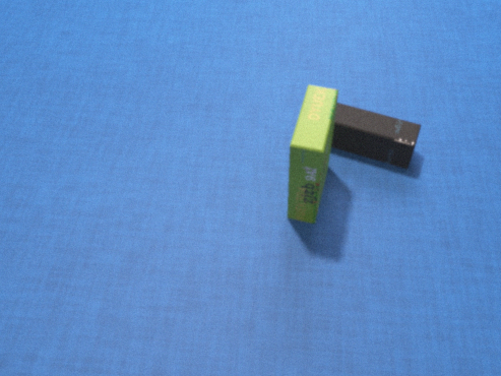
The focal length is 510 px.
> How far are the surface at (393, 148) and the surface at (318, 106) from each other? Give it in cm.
7
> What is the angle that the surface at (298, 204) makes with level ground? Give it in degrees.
90
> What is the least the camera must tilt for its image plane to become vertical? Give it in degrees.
55
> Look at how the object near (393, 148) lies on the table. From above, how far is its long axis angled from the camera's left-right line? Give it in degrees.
23
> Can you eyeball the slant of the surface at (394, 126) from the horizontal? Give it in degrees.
0
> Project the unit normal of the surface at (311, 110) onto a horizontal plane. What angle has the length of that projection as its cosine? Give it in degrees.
90
